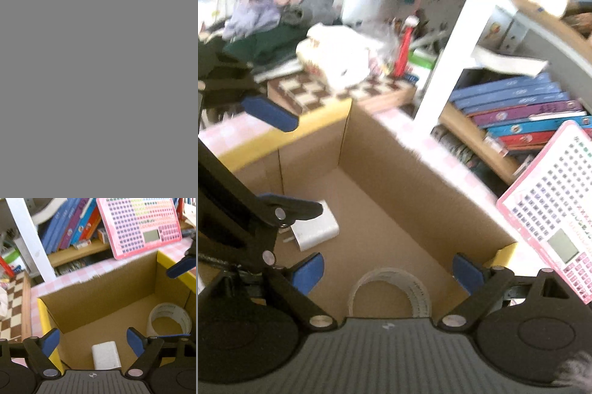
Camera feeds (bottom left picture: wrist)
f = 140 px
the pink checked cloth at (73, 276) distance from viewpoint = 437 millimetres
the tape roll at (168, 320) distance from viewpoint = 276 millimetres
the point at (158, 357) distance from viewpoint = 77 millimetres
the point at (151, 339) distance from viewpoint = 98 millimetres
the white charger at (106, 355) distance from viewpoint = 228 millimetres
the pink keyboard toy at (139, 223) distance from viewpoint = 429 millimetres
